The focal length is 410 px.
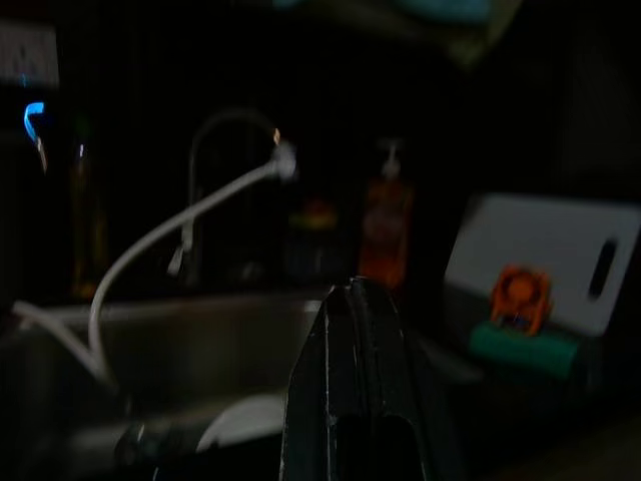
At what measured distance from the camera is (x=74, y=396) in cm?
58.0

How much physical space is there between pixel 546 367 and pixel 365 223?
0.397 m

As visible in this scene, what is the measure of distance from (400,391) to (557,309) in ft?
2.230

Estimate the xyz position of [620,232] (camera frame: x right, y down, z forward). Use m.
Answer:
(0.444, -0.001, 0.602)

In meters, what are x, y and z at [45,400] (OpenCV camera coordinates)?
(-0.376, 0.227, 0.549)

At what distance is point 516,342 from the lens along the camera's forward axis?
1.591ft

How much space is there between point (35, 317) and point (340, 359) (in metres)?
0.630

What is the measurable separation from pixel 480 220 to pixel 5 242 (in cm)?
77.8

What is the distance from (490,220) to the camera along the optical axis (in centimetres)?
78.5

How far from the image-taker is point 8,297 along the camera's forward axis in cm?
54.4

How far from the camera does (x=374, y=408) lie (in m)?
0.066

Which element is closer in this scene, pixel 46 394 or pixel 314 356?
pixel 314 356

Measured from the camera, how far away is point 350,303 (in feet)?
0.301

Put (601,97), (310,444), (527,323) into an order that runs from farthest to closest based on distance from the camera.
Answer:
(601,97) → (527,323) → (310,444)

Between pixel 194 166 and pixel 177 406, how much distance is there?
1.299ft

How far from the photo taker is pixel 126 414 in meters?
0.626

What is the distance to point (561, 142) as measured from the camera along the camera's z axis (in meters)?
0.807

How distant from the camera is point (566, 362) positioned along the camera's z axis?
1.478 ft

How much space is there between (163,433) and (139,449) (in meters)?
0.047

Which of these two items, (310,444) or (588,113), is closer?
(310,444)

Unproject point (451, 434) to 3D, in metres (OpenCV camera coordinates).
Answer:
(0.021, 0.033, 0.066)

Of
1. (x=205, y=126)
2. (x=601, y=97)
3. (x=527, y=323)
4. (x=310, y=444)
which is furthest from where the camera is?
(x=601, y=97)

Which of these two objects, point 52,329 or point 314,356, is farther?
point 52,329
